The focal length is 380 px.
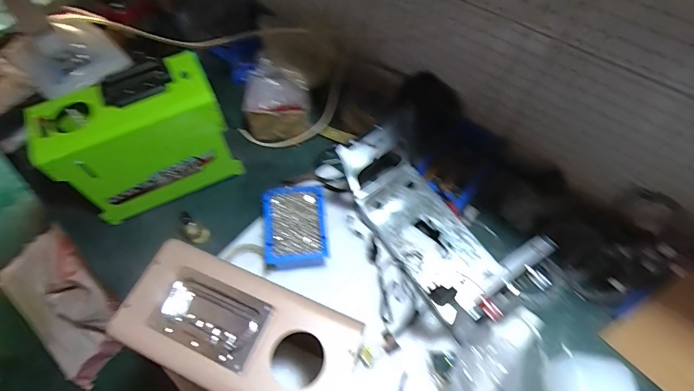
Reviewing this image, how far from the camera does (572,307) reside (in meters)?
0.711

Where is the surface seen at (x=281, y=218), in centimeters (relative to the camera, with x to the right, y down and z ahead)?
(-13.1, 4.5, 76.3)

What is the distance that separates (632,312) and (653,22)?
45.2cm

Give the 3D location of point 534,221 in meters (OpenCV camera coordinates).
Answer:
(0.373, 0.051, 0.785)

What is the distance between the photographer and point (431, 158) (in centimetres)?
81.4

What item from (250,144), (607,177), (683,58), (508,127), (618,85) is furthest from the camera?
(250,144)

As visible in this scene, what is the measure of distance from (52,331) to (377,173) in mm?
1198

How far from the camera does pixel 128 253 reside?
839mm

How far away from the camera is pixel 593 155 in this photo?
2.314 ft

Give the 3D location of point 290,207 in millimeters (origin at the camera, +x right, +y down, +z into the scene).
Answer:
(-116, 23, 775)

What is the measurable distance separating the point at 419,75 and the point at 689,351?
0.664 metres

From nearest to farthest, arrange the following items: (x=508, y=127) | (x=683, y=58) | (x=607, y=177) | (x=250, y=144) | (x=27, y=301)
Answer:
1. (x=683, y=58)
2. (x=607, y=177)
3. (x=508, y=127)
4. (x=250, y=144)
5. (x=27, y=301)

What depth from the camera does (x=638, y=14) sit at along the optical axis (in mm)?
531

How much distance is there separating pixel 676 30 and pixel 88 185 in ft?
3.014

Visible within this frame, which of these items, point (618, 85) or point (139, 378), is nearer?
point (618, 85)

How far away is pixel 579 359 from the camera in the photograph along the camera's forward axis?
58.6 cm

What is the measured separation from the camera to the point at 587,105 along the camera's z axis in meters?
0.662

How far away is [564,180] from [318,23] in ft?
1.912

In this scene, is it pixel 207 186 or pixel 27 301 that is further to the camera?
pixel 27 301

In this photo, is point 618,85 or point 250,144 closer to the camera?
point 618,85

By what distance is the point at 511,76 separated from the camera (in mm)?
718

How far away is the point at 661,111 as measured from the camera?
2.005 ft

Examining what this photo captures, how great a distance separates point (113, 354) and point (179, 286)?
104.4 centimetres
